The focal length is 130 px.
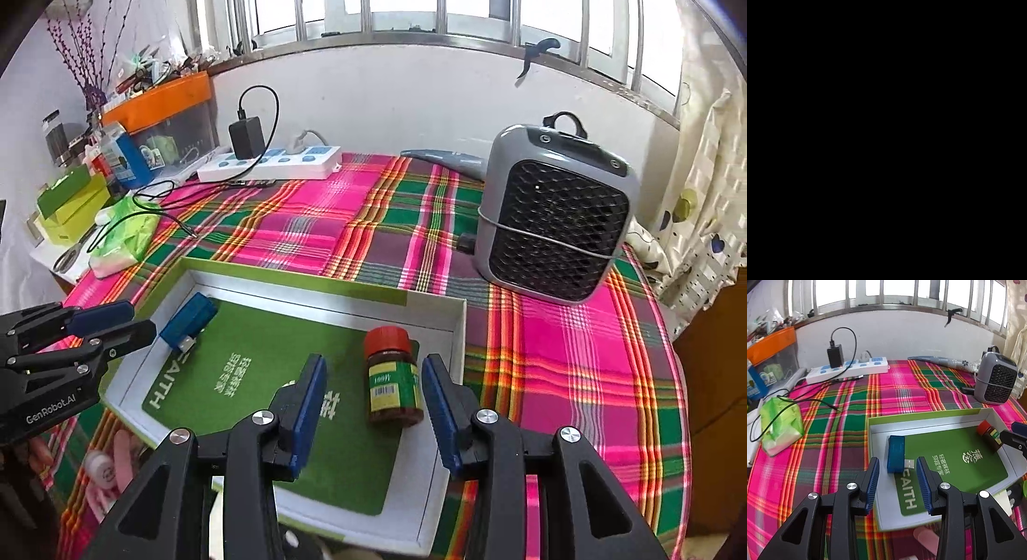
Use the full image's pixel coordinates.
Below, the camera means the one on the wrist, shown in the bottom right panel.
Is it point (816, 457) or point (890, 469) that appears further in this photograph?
point (816, 457)

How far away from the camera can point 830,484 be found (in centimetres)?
15.3

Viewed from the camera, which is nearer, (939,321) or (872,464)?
(872,464)

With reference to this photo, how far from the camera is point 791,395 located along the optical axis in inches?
12.73

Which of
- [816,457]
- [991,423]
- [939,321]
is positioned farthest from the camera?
[939,321]

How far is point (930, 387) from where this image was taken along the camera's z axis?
1.019 ft

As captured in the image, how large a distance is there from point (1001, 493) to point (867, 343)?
62.0 cm

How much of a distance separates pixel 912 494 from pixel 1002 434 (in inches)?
5.59

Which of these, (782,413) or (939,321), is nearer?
(782,413)

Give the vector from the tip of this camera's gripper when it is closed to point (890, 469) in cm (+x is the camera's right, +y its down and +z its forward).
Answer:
(-0.5, 2.1, 2.8)

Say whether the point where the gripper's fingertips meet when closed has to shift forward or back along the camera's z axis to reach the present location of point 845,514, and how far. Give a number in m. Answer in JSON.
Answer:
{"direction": "back", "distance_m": 0.076}

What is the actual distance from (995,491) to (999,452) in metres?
0.080

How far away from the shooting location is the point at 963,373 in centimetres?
38.6

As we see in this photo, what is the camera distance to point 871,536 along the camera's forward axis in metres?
0.107

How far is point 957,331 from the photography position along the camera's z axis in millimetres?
463

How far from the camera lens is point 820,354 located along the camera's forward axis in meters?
0.493

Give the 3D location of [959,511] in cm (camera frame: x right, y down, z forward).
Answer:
(3.6, 4.7, 4.8)

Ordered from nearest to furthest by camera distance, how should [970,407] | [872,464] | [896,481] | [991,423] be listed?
[872,464], [896,481], [991,423], [970,407]

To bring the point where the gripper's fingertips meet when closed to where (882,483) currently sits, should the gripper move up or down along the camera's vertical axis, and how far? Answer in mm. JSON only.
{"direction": "down", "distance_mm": 39}

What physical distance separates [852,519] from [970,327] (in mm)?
770

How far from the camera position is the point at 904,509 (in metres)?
0.129

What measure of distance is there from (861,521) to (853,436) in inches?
5.10

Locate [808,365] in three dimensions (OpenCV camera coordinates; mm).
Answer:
(-376, -259, 515)

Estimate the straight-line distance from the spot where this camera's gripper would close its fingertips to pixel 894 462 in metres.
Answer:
0.033

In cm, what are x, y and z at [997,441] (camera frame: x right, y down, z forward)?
(17.6, 3.2, 15.6)

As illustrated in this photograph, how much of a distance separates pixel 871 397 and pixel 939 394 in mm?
153

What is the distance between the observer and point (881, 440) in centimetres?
20.1
